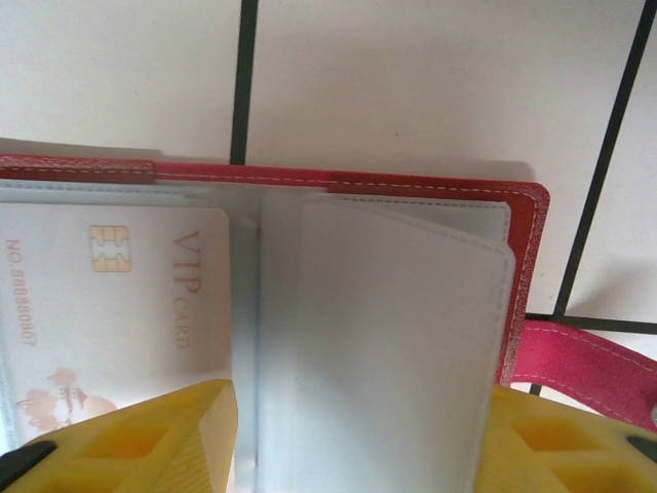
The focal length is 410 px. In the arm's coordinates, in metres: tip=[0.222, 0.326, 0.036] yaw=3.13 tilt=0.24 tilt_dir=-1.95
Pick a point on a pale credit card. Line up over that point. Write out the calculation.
Pale credit card: at (113, 308)
Spot straight below the gripper: (337, 399)
Error right in the picture ~ -0.053 m
Error up in the picture ~ 0.019 m
Picture right, in the arm's axes = (cos(yaw), sin(yaw)) = (cos(3.13), sin(3.13)) = (-1.000, 0.012)
Picture up, in the arm's axes = (-sin(yaw), cos(yaw)) = (-0.012, -1.000)
Move = error right * picture right + error up * picture up = -0.053 * (-1.000, 0.012) + 0.019 * (-0.012, -1.000) = (0.053, -0.020) m
Goal = tip + move = (0.222, 0.326) + (0.053, -0.020) = (0.275, 0.306) m
Length of the move = sqrt(0.053**2 + (-0.020)**2) = 0.057 m
Lined up before moving (within 0.02 m)? 0.057 >= 0.02, so no
